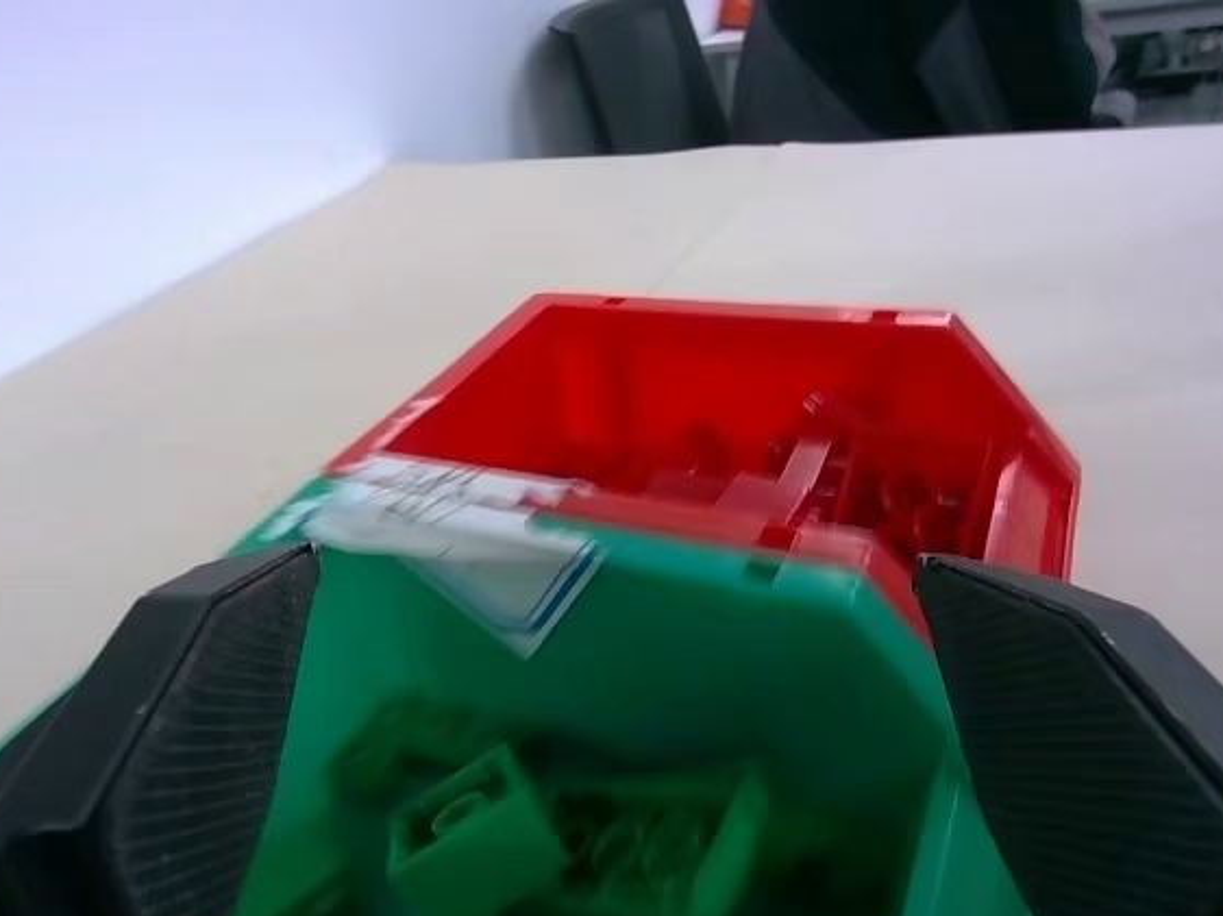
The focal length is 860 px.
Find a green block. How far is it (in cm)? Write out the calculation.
Location: (475, 847)
Edge pixels: (433, 787), (507, 903)
Span in pixels = √((507 − 433)² + (903 − 787)²) = 138 px
Actual span ≈ 2.9 cm
Depth = focal length × actual span / span in pixels = 860 × 2.9 / 138 = 18.1 cm
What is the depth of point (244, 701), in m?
0.078
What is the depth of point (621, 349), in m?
0.280
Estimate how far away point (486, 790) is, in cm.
18.5
